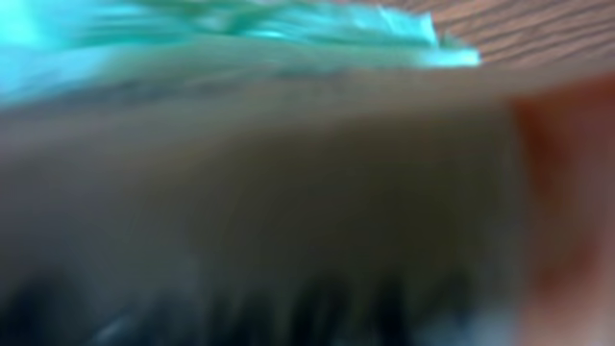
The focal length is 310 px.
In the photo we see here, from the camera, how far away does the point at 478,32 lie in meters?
0.16

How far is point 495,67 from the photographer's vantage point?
0.545 feet

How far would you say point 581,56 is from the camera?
0.17m

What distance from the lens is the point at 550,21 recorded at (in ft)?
0.55

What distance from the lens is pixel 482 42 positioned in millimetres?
162

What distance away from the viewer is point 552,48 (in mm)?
170

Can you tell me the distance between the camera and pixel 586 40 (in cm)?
17.3
